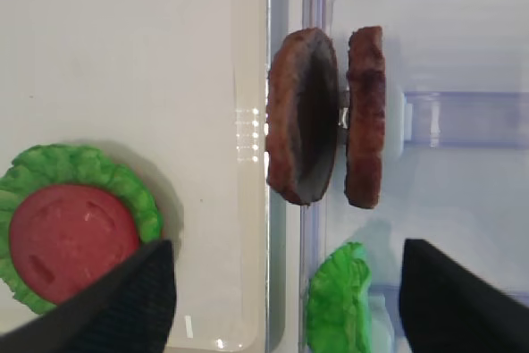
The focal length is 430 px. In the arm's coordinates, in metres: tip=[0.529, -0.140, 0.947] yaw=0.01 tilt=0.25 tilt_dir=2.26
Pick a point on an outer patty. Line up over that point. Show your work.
Outer patty: pixel (302, 107)
Spot straight below the gripper: (318, 189)
Gap right in the picture ≈ -0.007 m
Gap up in the picture ≈ 0.042 m
Picture right, in the arm's axes = (cos(yaw), sin(yaw)) = (cos(0.01), sin(0.01)) = (1.000, 0.010)
Picture up, in the arm's axes = (-sin(yaw), cos(yaw)) = (-0.010, 1.000)
Move = gap right × picture right + gap up × picture up = -0.007 × (1.000, 0.010) + 0.042 × (-0.010, 1.000) = (-0.007, 0.042) m
Target = tip + move = (0.529, -0.140) + (-0.007, 0.042) = (0.522, -0.098) m
Distance to move = √((-0.007)² + 0.042²) = 0.043 m
Lined up to begin with (within 0.02 m)? 0.043 ≥ 0.02, so no
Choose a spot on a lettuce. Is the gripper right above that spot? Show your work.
Lettuce: pixel (338, 316)
Spot straight below the gripper: (318, 189)
Gap right in the picture ≈ 0.012 m
Gap up in the picture ≈ -0.092 m
Picture right, in the arm's axes = (cos(yaw), sin(yaw)) = (cos(0.01), sin(0.01)) = (1.000, 0.010)
Picture up, in the arm's axes = (-sin(yaw), cos(yaw)) = (-0.010, 1.000)
Move = gap right × picture right + gap up × picture up = 0.012 × (1.000, 0.010) + (-0.092) × (-0.010, 1.000) = (0.013, -0.092) m
Target = tip + move = (0.529, -0.140) + (0.013, -0.092) = (0.542, -0.232) m
Distance to move = √(0.013² + (-0.092)²) = 0.093 m
Lined up (within 0.02 m)? 0.093 ≥ 0.02, so no
